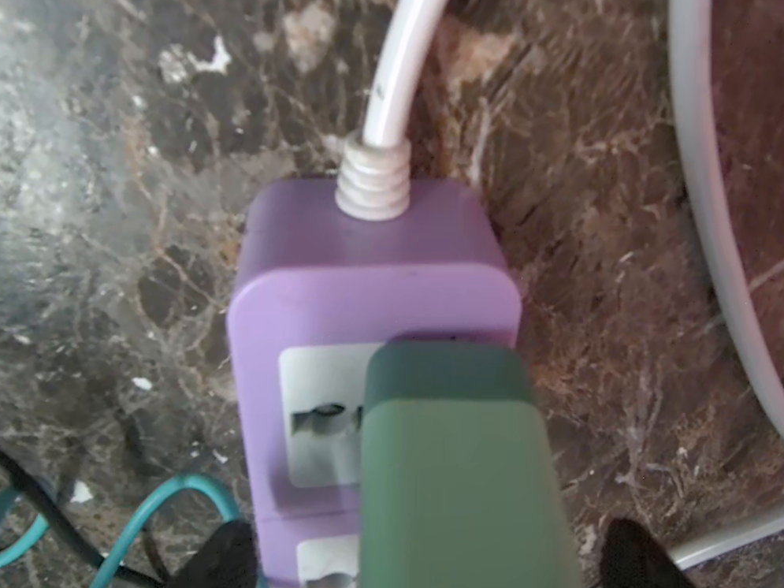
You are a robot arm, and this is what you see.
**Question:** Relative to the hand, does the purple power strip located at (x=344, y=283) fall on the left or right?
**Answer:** Left

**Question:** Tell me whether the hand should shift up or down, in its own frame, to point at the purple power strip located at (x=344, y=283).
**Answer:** Up

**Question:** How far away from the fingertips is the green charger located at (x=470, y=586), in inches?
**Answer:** 1.6in

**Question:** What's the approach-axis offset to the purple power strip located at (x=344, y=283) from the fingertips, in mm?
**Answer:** 9mm

